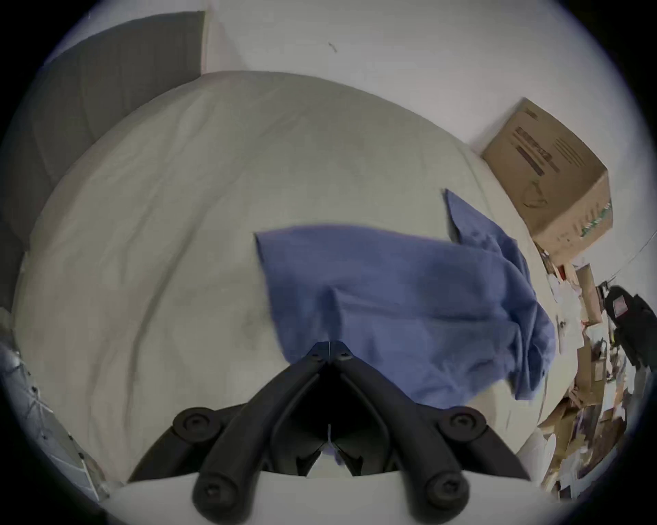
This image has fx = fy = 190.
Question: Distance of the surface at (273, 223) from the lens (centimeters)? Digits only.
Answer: 18.6

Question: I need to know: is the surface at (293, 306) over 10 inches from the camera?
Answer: no

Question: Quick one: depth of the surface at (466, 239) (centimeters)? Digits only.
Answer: 26.2

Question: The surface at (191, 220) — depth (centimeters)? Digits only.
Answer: 16.2

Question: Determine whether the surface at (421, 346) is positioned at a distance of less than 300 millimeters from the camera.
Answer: yes

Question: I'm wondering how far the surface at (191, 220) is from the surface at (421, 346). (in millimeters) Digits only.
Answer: 264

